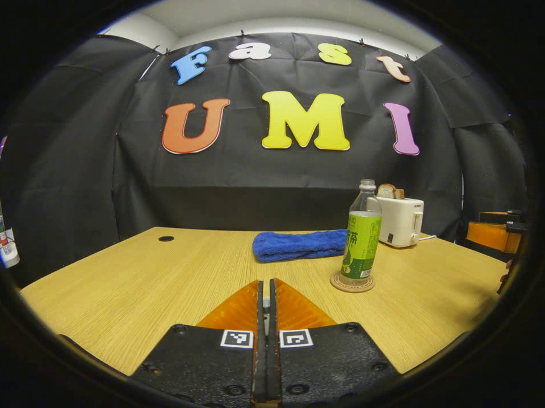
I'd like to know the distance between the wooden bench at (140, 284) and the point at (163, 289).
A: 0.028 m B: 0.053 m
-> B: 0.053 m
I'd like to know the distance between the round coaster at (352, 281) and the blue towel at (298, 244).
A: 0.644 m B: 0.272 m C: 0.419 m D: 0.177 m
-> D: 0.177 m
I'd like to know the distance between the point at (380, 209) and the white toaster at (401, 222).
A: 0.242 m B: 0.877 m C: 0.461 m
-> A: 0.242 m
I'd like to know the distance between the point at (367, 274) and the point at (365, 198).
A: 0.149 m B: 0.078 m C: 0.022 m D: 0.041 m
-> A: 0.149 m
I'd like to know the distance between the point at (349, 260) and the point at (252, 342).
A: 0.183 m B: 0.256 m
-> B: 0.256 m
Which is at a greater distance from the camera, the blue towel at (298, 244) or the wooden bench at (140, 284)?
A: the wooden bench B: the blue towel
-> B: the blue towel
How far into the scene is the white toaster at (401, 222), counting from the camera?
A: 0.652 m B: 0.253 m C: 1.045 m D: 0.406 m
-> D: 0.406 m
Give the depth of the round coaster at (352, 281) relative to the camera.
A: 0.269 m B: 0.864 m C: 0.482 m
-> A: 0.269 m
